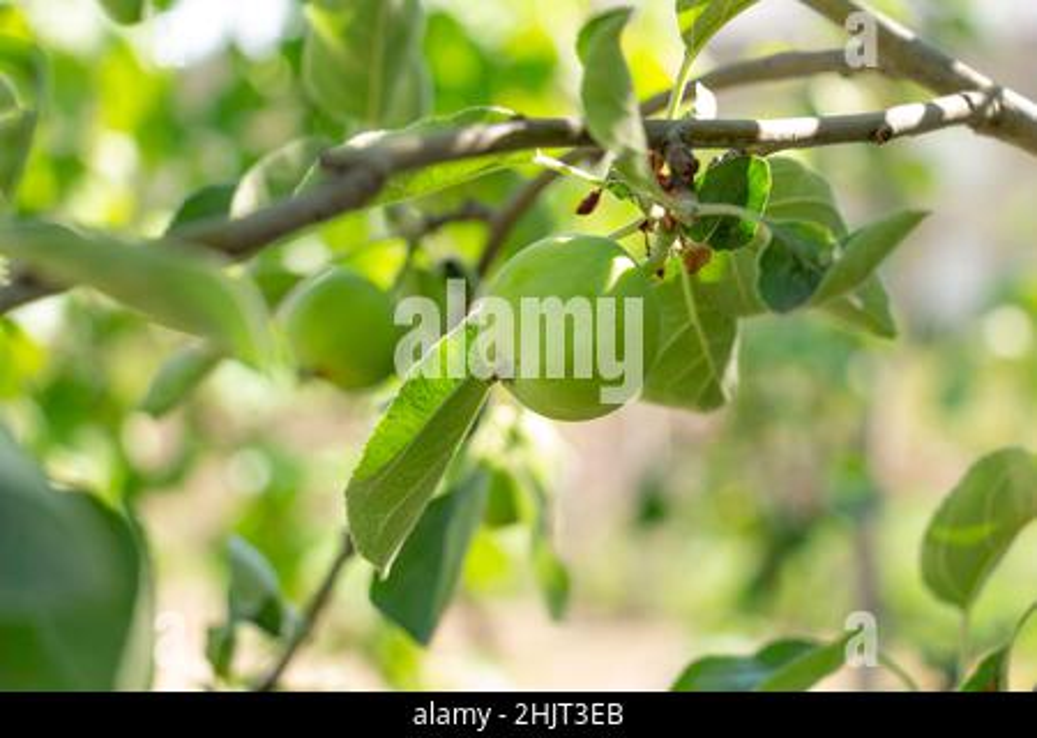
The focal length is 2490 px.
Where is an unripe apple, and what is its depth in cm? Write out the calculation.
Position in the image: (570, 282)
Edges: (572, 418), (579, 236)
Apparent size = √((579 - 572)² + (418 - 236)²) = 182 px
Actual size ≈ 4.0 cm
Distance = focal length × actual size / apparent size = 2490 × 4.0 / 182 = 54.7 cm
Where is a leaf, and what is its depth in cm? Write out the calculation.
Position in the image: (413, 448)
Edges: (360, 554), (471, 324)
Apparent size = √((471 - 360)² + (554 - 324)²) = 255 px
Actual size ≈ 5.6 cm
Distance = focal length × actual size / apparent size = 2490 × 5.6 / 255 = 54.7 cm
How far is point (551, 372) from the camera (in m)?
0.547
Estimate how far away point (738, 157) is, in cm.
55.7
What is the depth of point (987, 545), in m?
0.729
